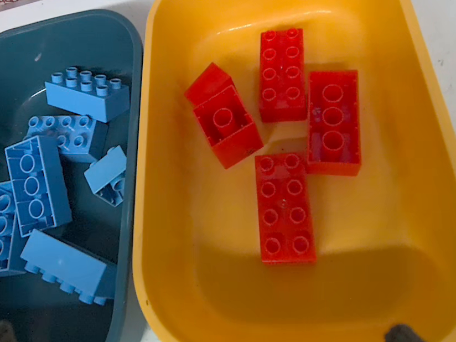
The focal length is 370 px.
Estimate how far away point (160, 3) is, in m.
0.27
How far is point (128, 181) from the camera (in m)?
0.22
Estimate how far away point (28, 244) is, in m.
0.25
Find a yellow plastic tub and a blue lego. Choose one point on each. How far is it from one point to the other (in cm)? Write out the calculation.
Yellow plastic tub: at (241, 314), depth ~ 22.8 cm
Blue lego: at (86, 93), depth ~ 29.5 cm
Offset across the image ~ 17.6 cm
Depth offset = 29.5 - 22.8 = 6.7 cm
Distance = sqrt(offset across the image**2 + depth offset**2) = sqrt(17.6**2 + 6.7**2) = 18.8 cm
